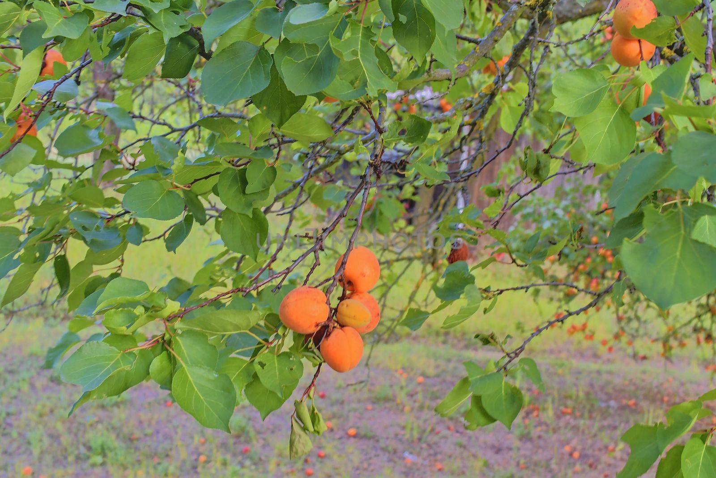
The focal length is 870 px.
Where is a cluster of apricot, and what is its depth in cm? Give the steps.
Position in the image: (347, 312)
Edge pixels: (318, 349), (372, 253)
Size in the image = sqrt((372 - 318)^2 + (349 - 253)^2) = 110 px
Actual size: about 9.9 cm
Depth = focal length * actual size / size in the image = 870 * 9.9 / 110 = 78.3 cm
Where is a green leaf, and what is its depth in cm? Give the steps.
Position in the image: (222, 322)
Edge pixels: (176, 325), (261, 318)
Size in the image = sqrt((261 - 176)^2 + (325 - 318)^2) = 85 px
Actual size: about 7.5 cm
Depth = focal length * actual size / size in the image = 870 * 7.5 / 85 = 76.8 cm
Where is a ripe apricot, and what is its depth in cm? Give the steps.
Position in the image: (304, 309)
Edge pixels: (282, 322), (325, 297)
Size in the image = sqrt((325 - 282)^2 + (322 - 297)^2) = 50 px
Actual size: about 4.4 cm
Depth = focal length * actual size / size in the image = 870 * 4.4 / 50 = 76.6 cm
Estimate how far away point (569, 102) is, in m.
0.825
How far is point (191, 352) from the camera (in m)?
0.747
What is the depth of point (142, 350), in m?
0.755
